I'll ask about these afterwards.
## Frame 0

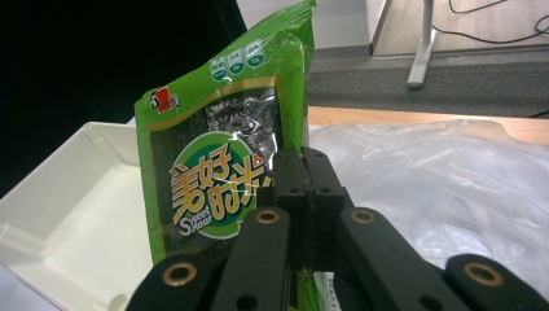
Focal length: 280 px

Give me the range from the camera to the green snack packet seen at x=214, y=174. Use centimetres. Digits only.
13
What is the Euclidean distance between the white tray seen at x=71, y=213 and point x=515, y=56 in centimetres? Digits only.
174
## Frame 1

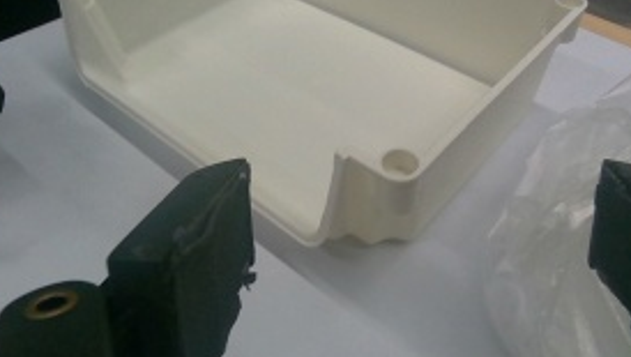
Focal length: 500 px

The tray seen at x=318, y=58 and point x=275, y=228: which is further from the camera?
tray seen at x=318, y=58
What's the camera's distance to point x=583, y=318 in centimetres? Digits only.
17
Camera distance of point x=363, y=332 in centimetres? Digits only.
24
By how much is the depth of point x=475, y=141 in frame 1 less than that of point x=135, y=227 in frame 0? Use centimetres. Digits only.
11
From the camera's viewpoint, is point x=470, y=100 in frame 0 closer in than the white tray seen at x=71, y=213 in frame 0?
No
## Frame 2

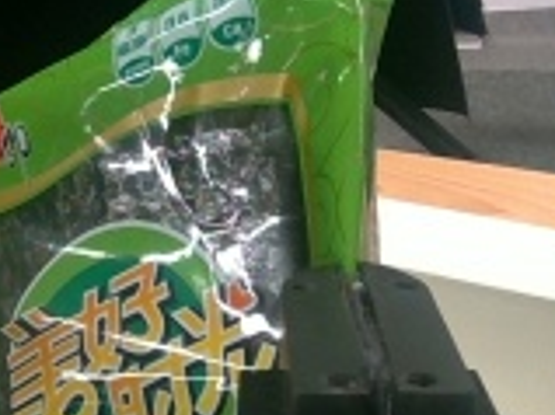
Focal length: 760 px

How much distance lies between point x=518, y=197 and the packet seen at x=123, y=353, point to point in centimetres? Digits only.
36
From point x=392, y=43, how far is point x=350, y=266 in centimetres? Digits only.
134
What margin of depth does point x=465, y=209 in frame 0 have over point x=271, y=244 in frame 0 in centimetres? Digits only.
18
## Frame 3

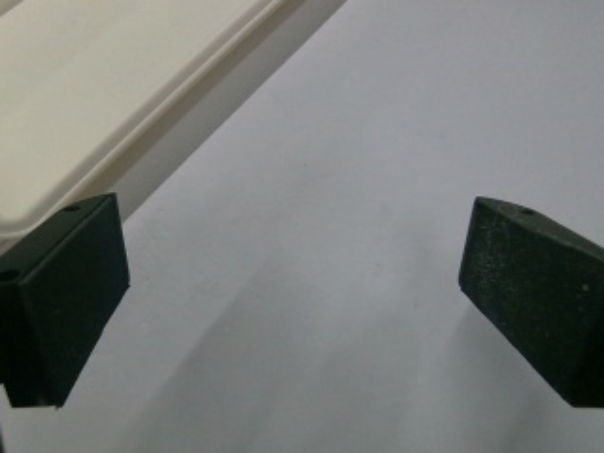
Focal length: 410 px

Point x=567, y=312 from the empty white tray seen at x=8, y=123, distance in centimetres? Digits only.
23
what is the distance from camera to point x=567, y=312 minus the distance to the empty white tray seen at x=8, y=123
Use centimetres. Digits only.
-11
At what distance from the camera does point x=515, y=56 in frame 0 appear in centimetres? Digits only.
128
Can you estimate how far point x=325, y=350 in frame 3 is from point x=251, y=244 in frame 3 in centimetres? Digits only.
4
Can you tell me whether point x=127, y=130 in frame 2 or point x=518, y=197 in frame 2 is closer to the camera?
point x=127, y=130 in frame 2
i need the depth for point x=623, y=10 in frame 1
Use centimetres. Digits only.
149
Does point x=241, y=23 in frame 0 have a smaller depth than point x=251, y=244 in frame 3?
No
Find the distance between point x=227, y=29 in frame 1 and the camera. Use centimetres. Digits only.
42
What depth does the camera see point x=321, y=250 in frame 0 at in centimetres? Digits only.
8
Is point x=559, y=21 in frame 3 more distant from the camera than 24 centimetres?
No
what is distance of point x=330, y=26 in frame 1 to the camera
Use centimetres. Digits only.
42
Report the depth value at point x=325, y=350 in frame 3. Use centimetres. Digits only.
12
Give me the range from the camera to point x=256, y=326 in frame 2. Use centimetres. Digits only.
12
